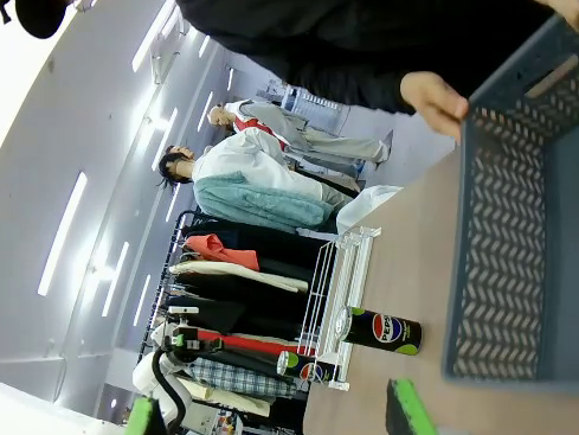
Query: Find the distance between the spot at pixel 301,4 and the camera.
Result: 0.606 m
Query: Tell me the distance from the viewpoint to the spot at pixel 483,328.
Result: 0.414 m
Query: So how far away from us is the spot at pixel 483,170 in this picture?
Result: 0.461 m
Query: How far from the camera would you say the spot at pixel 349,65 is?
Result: 0.690 m
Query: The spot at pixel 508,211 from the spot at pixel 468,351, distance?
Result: 0.168 m
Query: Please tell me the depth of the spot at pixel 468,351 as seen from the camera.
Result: 0.404 m
